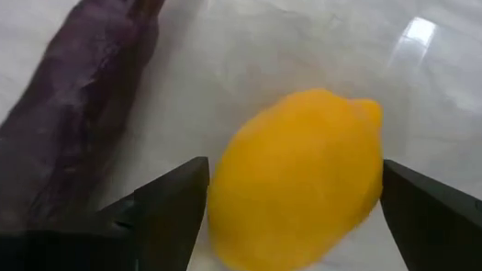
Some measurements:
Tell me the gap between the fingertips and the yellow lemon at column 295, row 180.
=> 1.8 centimeters
